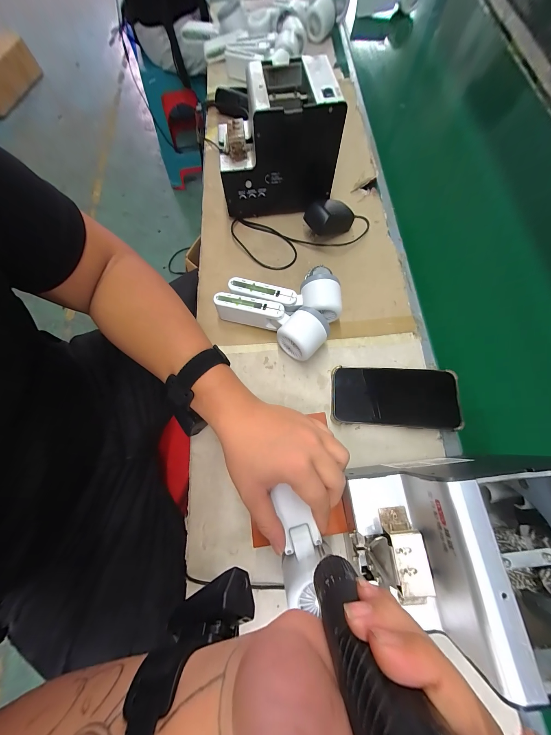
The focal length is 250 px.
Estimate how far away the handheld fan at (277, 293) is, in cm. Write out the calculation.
Opposite edges: (229, 280), (341, 306)
Actual span across the line of sight: about 17.1 cm
Span in pixels = sqrt((341 - 229)^2 + (306 - 280)^2) = 115 px
Depth = focal length * actual span / span in pixels = 250 * 17.1 / 115 = 37.2 cm
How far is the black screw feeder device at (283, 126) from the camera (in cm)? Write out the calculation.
Opposite edges: (302, 55), (270, 215)
Actual span across the line of sight: about 25.9 cm
Span in pixels = sqrt((302 - 270)^2 + (215 - 55)^2) = 163 px
Depth = focal length * actual span / span in pixels = 250 * 25.9 / 163 = 39.7 cm
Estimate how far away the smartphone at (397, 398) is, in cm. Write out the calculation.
Opposite edges: (332, 395), (458, 400)
Actual span across the line of sight: about 17.2 cm
Span in pixels = sqrt((458 - 332)^2 + (400 - 395)^2) = 126 px
Depth = focal length * actual span / span in pixels = 250 * 17.2 / 126 = 34.1 cm
